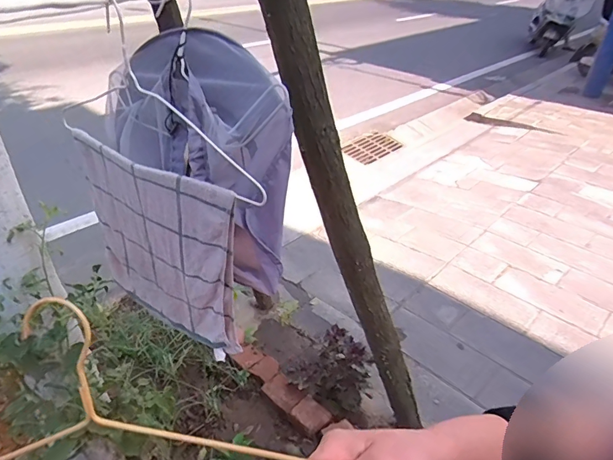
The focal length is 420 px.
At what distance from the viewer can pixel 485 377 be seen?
5.772ft

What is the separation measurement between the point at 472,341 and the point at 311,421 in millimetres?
870

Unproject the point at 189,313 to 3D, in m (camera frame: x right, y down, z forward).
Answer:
(-0.200, 0.141, 0.699)

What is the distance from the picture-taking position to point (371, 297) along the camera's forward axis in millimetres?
1047

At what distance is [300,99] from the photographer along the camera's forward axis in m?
0.742

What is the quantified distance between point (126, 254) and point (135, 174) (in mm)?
201

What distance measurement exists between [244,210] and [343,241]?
0.389 meters

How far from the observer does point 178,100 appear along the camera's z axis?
1.891 ft

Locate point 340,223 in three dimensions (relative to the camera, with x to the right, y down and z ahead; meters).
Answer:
(0.072, -0.015, 0.914)

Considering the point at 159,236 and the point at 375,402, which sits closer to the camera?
the point at 159,236

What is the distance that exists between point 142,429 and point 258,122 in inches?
15.93

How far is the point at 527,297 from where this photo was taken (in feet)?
7.006

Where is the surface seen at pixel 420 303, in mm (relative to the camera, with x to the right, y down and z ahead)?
(550, 357, 2073)

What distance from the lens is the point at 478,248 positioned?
8.122 ft

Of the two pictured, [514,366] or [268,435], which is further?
[514,366]

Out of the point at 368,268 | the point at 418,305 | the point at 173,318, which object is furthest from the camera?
the point at 418,305

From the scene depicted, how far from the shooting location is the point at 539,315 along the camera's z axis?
2.030 metres

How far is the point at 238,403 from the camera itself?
149.8 centimetres

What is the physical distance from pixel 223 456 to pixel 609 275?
7.108 feet

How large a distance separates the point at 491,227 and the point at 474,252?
1.232ft

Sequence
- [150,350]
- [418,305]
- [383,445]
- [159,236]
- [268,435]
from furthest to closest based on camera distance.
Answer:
1. [418,305]
2. [150,350]
3. [268,435]
4. [159,236]
5. [383,445]

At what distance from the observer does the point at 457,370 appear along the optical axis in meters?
1.773
